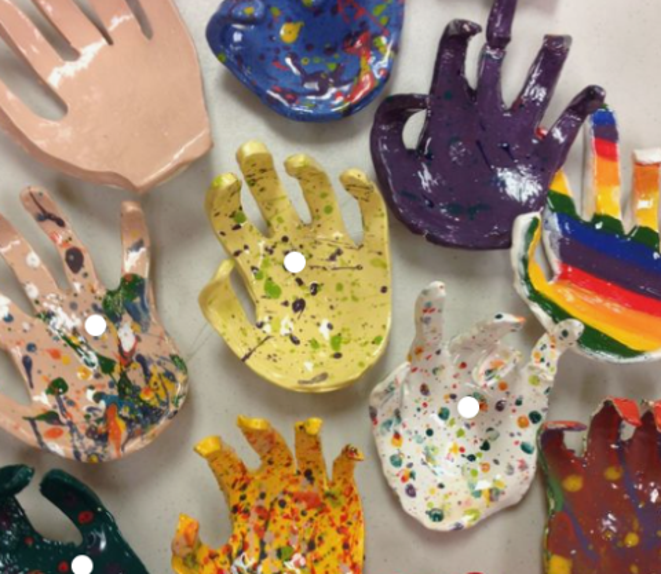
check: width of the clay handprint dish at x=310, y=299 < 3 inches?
no
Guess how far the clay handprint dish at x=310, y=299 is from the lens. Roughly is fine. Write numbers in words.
thirty-six inches
